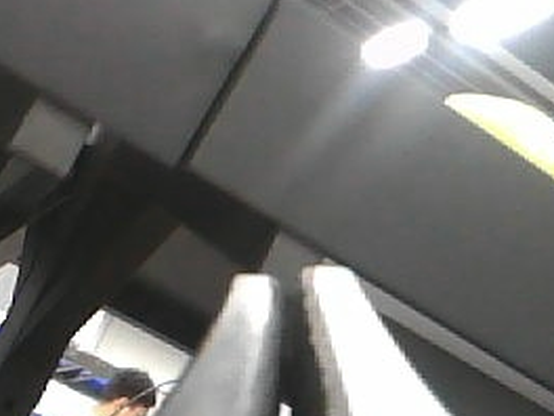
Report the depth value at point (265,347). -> ~10 cm
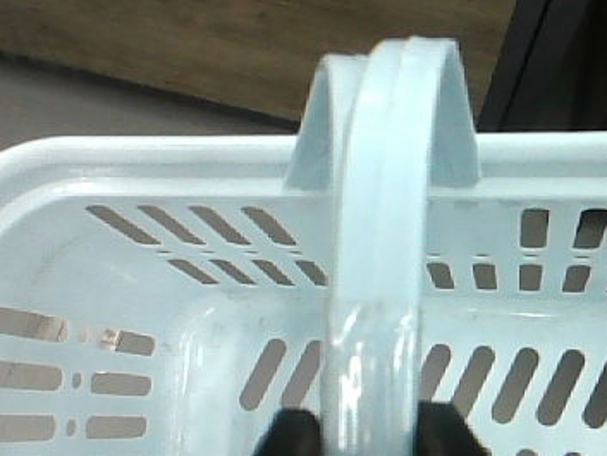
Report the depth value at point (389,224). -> ~12 cm
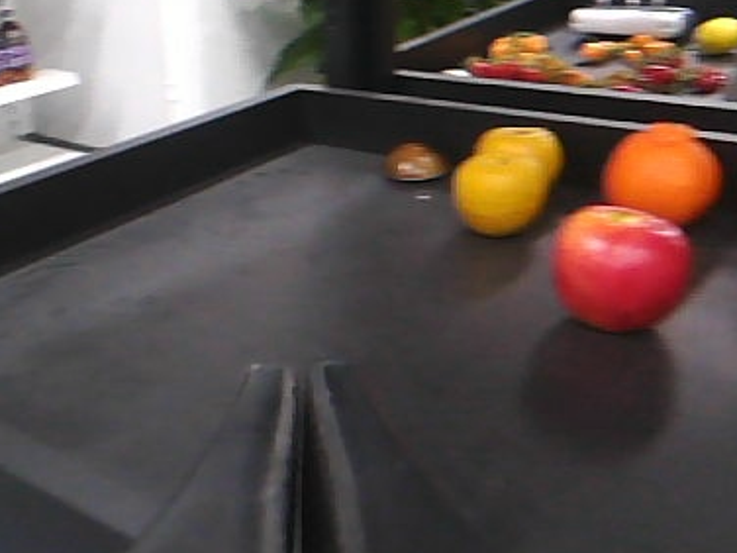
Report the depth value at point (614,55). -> ~157 cm
